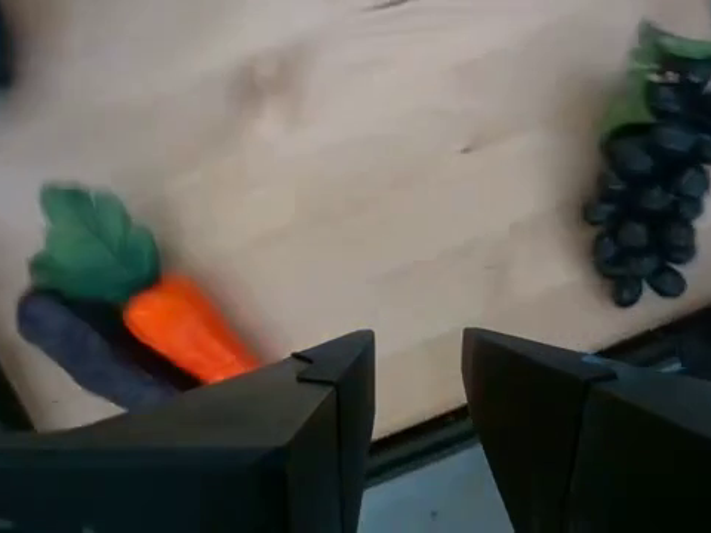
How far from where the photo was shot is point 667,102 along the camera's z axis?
24.2 cm

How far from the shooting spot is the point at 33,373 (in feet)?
0.917

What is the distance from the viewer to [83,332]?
9.75 inches

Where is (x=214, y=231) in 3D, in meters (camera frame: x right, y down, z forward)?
(-0.078, -0.019, 0.269)

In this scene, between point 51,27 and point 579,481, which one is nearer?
point 579,481

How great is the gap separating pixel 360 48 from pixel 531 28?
0.091 metres

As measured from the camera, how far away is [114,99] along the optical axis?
25.8 cm

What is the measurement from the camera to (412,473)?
0.290 meters

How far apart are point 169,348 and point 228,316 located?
1.62 inches

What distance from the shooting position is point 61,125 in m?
0.260

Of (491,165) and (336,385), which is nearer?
(336,385)

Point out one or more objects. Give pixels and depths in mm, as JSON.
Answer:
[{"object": "carrot", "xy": [181, 326], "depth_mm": 244}]

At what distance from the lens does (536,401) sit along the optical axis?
2.80 inches

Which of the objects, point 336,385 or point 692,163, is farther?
point 692,163

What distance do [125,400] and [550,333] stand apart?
9.45 inches

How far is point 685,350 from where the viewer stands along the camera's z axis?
26.6 centimetres

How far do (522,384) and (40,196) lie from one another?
27.9cm

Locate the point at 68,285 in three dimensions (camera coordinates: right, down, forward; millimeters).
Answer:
(-147, 10, 249)
